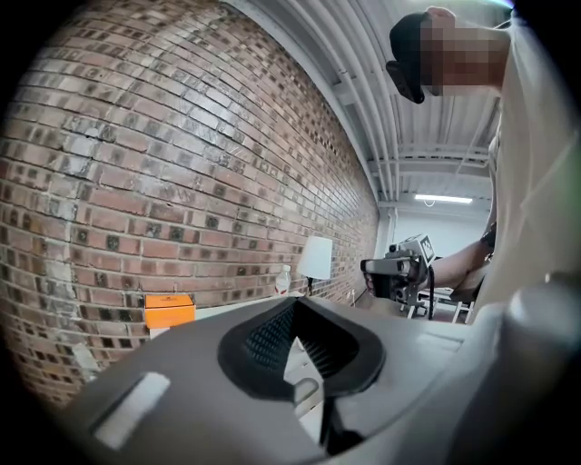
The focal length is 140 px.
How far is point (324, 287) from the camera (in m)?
1.391
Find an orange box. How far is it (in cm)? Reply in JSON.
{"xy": [176, 305], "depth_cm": 32.8}
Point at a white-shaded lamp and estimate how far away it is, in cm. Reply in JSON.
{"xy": [318, 251], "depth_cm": 61.3}
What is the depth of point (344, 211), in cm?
156.6
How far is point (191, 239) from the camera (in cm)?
43.3
